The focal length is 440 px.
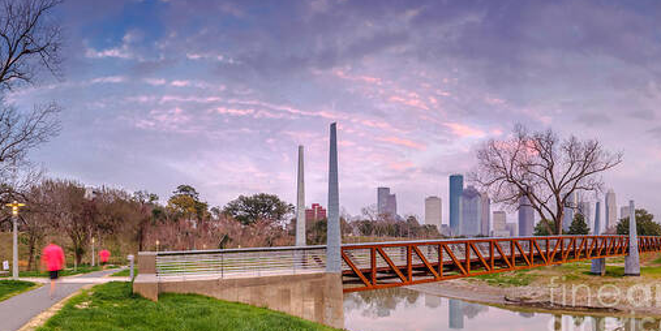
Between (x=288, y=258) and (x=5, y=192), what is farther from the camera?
(x=5, y=192)

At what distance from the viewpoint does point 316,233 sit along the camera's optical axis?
75.1m

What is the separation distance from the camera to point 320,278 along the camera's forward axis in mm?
17050

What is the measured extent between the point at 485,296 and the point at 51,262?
117 ft

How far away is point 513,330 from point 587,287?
14191 millimetres

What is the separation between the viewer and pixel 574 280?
3849 centimetres

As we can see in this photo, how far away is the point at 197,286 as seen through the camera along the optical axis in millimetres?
14867

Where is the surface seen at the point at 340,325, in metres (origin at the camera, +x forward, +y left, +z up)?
(17.09, -0.39, -6.17)

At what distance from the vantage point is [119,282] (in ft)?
62.1

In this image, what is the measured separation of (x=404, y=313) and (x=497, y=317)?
254 inches

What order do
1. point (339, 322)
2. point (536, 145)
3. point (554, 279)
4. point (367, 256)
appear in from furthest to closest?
point (536, 145) → point (554, 279) → point (367, 256) → point (339, 322)

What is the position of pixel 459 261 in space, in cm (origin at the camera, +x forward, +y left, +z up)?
(2534, -730, -544)

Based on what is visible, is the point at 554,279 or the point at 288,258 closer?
the point at 288,258

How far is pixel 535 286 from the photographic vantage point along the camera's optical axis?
127 ft

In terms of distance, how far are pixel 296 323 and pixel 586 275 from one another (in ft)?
123

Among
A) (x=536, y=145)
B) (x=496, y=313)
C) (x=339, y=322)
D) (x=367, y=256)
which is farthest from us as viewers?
(x=536, y=145)

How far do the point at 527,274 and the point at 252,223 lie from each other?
4034cm

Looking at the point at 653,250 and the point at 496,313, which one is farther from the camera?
the point at 653,250

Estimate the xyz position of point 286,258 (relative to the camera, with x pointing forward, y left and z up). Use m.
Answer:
(17.45, 1.76, -3.69)

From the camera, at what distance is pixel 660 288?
34954mm

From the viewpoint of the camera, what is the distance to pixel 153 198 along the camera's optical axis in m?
70.5

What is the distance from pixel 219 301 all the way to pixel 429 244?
10586mm

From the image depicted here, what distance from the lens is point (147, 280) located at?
1381 centimetres
